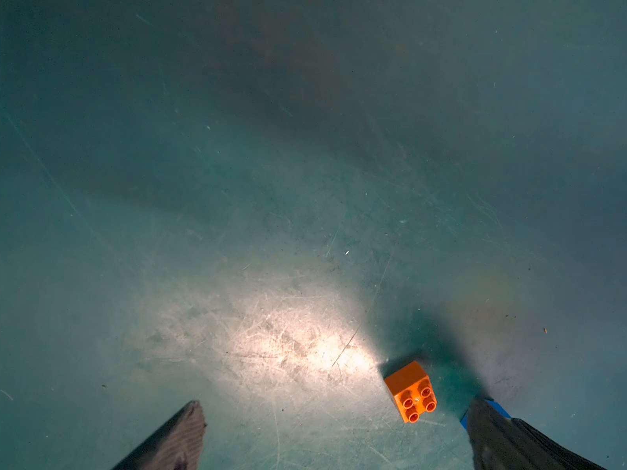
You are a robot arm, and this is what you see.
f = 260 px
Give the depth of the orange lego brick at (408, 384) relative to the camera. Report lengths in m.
0.207 m

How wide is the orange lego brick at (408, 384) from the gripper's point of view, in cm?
3.1 cm

